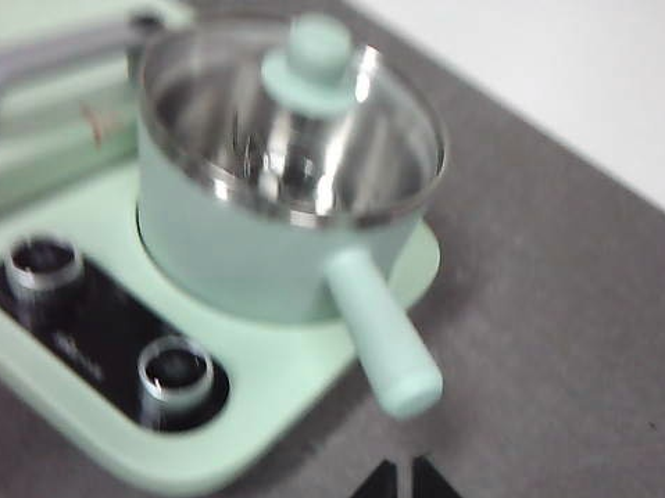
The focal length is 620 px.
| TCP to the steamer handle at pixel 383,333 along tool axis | 16.4 cm |
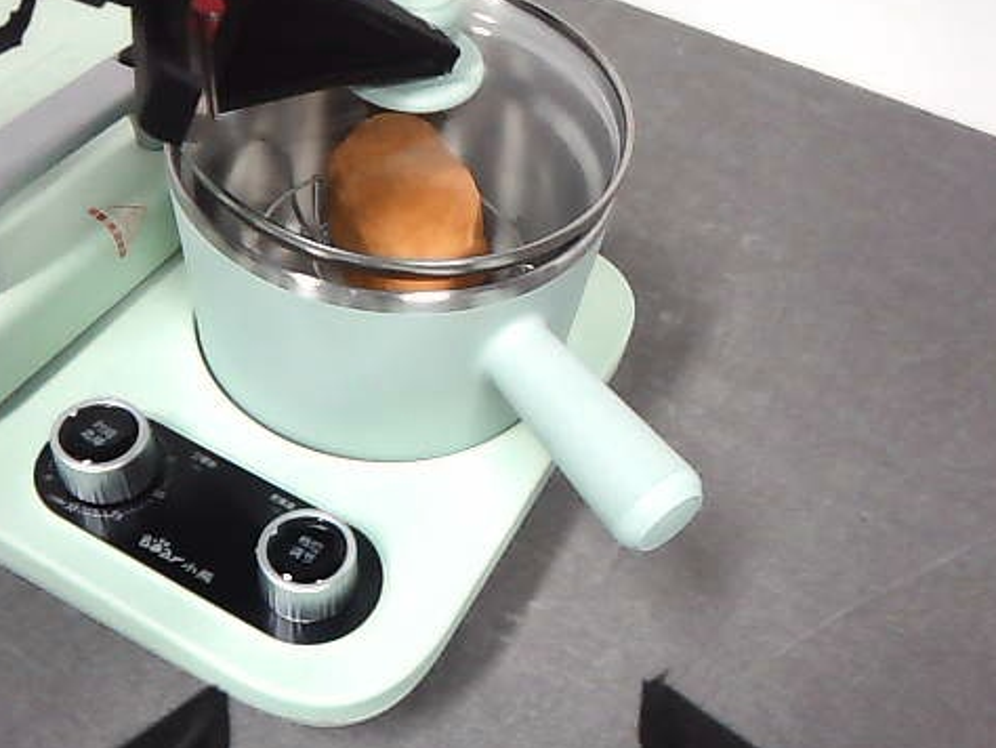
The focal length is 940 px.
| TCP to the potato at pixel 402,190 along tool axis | 23.4 cm |
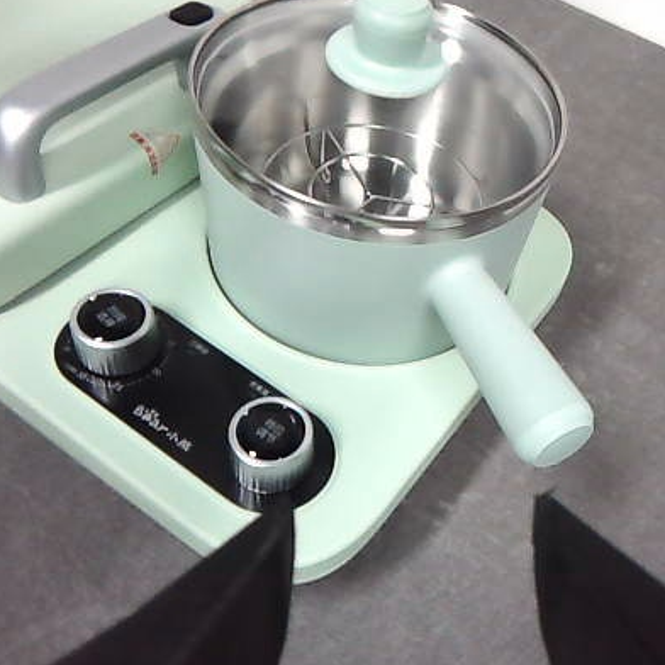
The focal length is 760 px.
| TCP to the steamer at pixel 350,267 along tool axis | 18.1 cm |
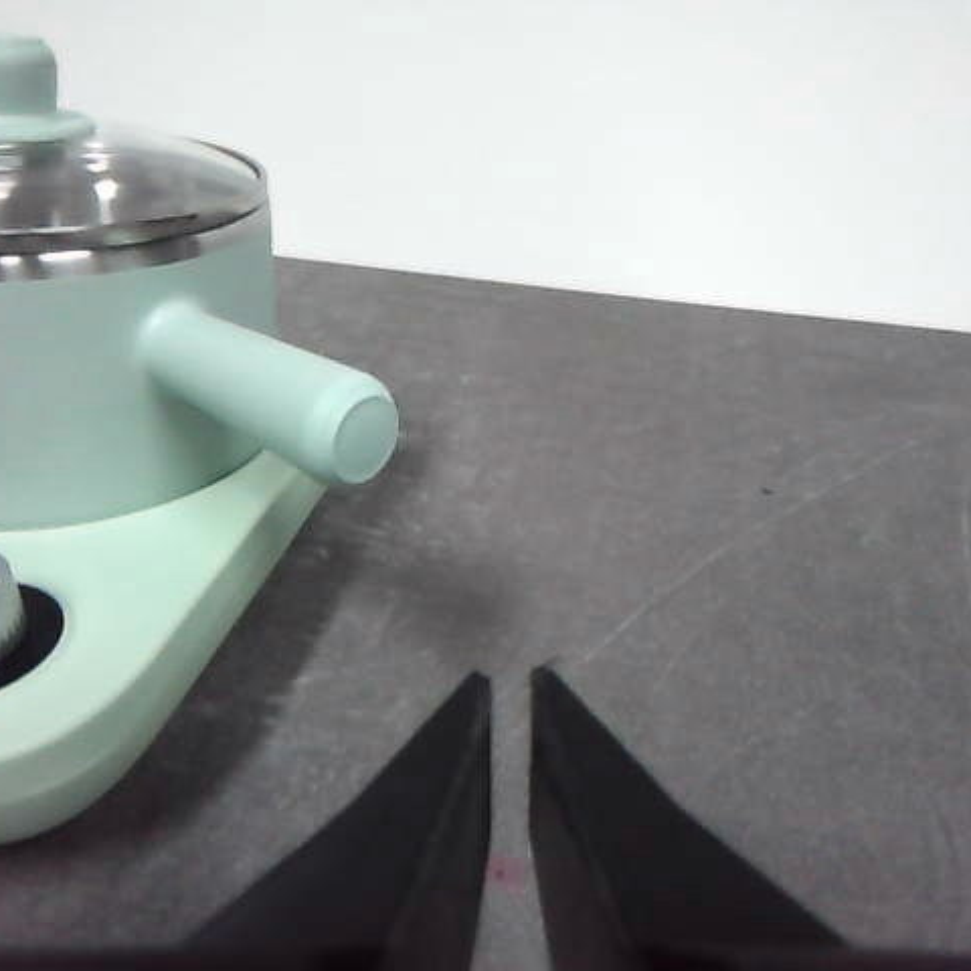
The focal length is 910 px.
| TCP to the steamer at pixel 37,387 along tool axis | 15.4 cm |
